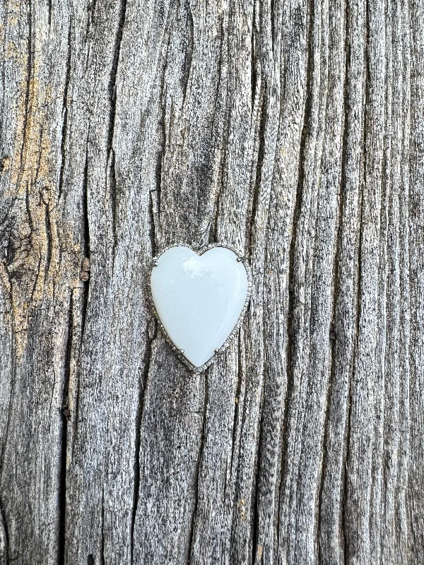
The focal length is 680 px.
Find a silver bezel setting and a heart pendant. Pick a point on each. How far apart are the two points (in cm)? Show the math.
Silver bezel setting: pixel (240, 316), depth ≈ 14.9 cm
Heart pendant: pixel (199, 300), depth ≈ 15.1 cm
Gap across the image ≈ 1.0 cm
Depth gap = 15.1 - 14.9 = 0.2 cm
Straight-line distance = √(gap across the image² + depth gap²) = √(1.0² + 0.2²) = 1.0 cm
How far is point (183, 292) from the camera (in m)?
0.15
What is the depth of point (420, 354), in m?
0.15
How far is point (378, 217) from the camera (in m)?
0.15
